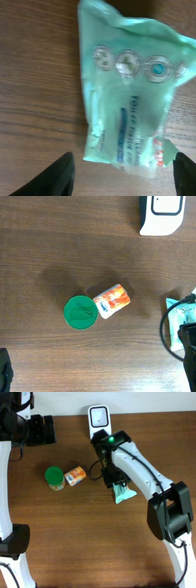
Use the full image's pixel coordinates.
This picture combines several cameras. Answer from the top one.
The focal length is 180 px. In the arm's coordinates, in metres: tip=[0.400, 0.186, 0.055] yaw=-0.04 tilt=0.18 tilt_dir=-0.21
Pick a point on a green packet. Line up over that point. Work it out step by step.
Green packet: pixel (134, 98)
Spot straight below the gripper: (117, 144)
Error right in the picture ≈ 0.010 m
Error up in the picture ≈ 0.029 m
Picture right, in the arm's axes = (cos(yaw), sin(yaw)) = (cos(-0.04), sin(-0.04)) = (0.999, -0.040)
Picture up, in the arm's axes = (-sin(yaw), cos(yaw)) = (0.040, 0.999)
Move = error right × picture right + error up × picture up = 0.010 × (0.999, -0.040) + 0.029 × (0.040, 0.999) = (0.011, 0.029) m
New position = tip + move = (0.400, 0.186) + (0.011, 0.029) = (0.411, 0.215) m
Distance to move = √(0.011² + 0.029²) = 0.031 m
Lined up before moving (within 0.02 m)? 0.031 ≥ 0.02, so no
